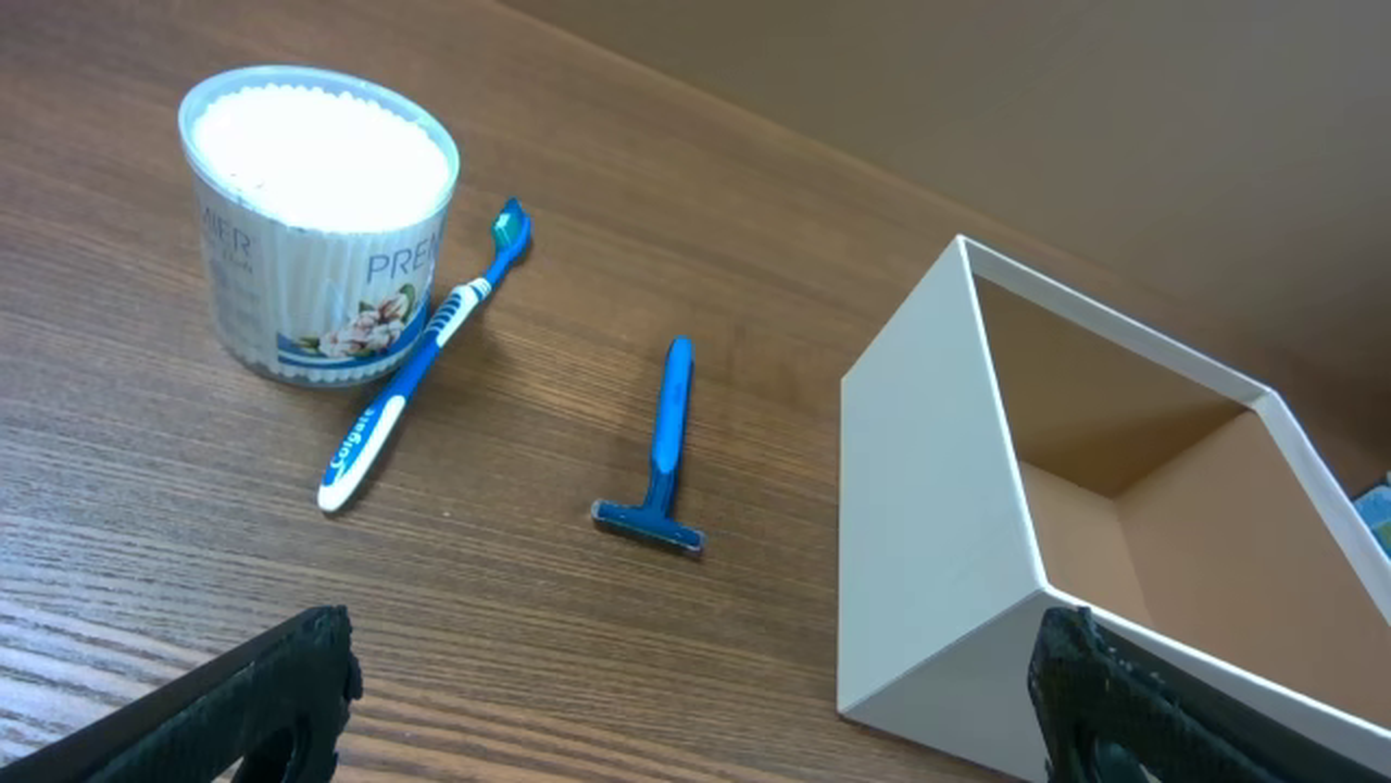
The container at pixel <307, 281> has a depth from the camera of 220 millimetres.
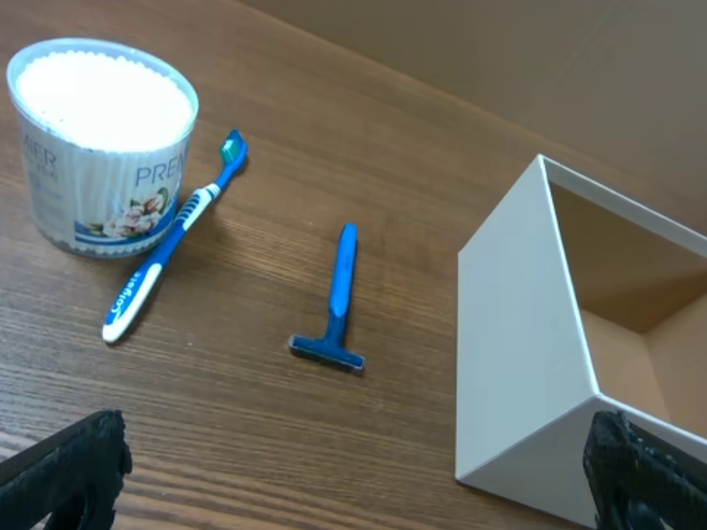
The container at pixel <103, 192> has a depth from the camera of 222 millimetres.
